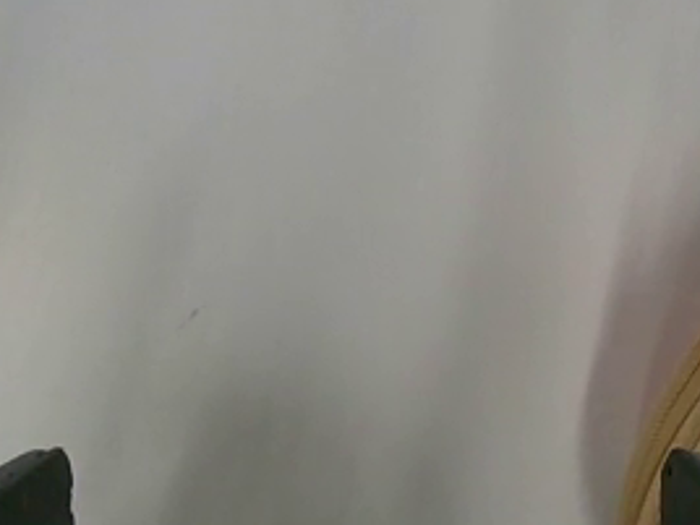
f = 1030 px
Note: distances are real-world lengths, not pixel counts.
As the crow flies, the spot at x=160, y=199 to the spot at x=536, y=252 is 142 mm.
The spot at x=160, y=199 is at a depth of 393 mm.
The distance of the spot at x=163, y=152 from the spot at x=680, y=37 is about 202 mm.
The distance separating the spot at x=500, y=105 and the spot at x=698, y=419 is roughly 161 mm.
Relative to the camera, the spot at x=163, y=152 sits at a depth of 399 mm.
